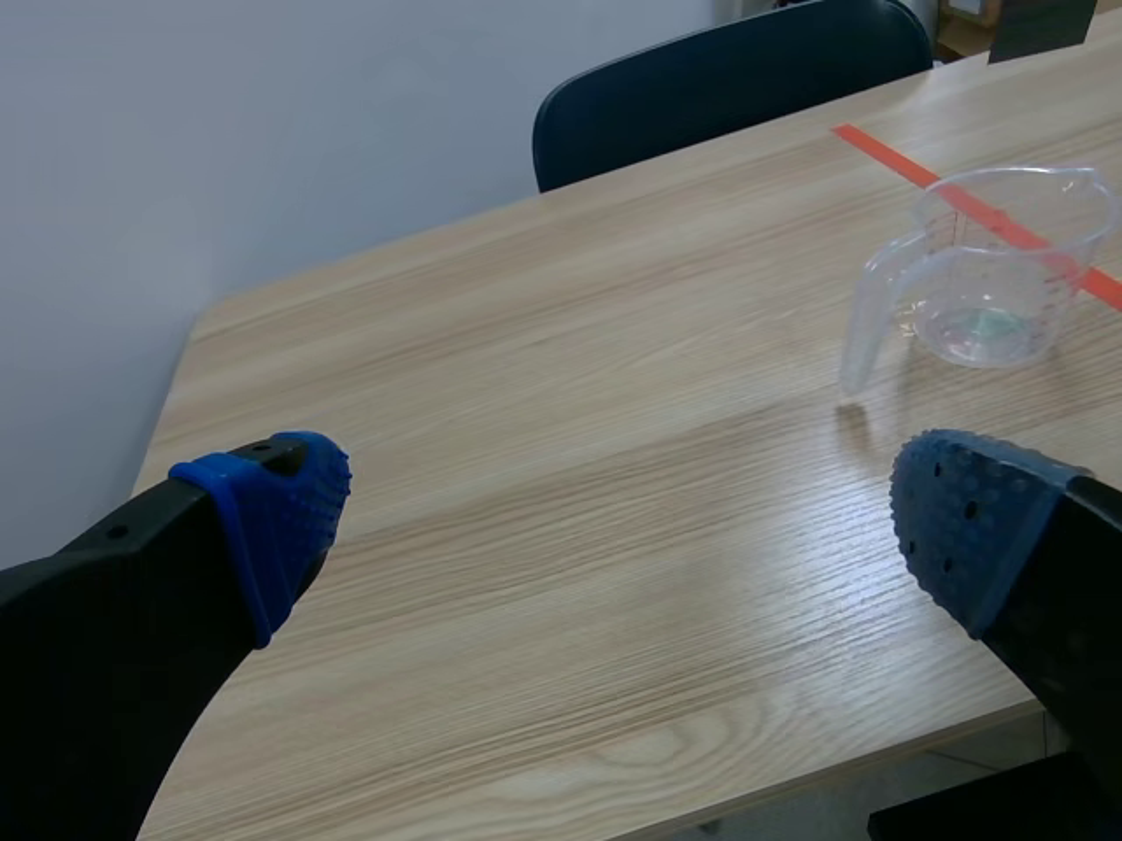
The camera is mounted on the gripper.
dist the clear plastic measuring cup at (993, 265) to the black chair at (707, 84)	0.48 m
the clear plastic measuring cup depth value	0.35 m
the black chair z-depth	0.73 m
